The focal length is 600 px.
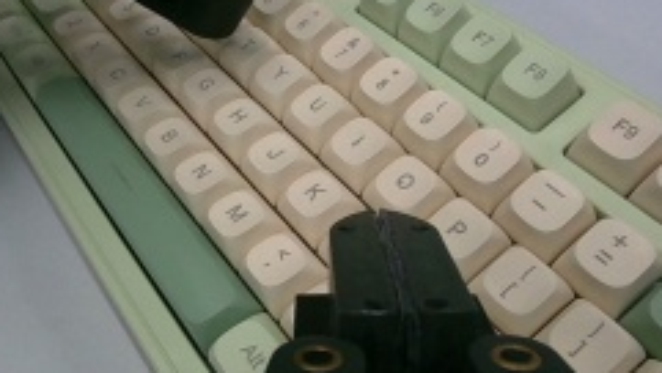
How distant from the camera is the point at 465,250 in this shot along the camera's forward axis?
0.141m

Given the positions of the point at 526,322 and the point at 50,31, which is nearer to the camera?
the point at 526,322

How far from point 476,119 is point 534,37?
3.8 centimetres

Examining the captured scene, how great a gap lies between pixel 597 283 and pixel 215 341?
8.6 cm

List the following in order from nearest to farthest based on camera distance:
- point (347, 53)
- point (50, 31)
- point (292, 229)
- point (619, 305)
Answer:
point (619, 305) → point (292, 229) → point (347, 53) → point (50, 31)

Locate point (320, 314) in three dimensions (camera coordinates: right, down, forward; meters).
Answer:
(-0.002, 0.019, 0.086)

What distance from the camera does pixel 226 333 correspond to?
5.30 inches

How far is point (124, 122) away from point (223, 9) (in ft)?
0.167

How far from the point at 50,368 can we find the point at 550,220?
140 mm

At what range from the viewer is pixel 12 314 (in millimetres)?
180

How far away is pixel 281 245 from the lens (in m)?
0.148

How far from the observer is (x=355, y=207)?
156 mm

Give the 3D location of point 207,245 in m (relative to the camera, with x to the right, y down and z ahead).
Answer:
(-0.032, 0.016, 0.156)

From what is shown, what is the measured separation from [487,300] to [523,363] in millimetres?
69

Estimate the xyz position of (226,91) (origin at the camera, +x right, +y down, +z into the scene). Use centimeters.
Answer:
(-3.3, -2.9, 18.8)

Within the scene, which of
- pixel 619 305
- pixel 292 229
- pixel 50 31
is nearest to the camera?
pixel 619 305

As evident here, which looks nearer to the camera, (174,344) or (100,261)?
(174,344)

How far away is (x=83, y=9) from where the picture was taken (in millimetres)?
227

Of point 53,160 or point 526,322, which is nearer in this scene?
point 526,322

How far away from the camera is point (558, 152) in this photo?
6.18 inches

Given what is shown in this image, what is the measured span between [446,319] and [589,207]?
0.275ft

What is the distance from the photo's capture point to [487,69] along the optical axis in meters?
0.170

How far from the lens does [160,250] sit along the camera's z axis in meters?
0.153
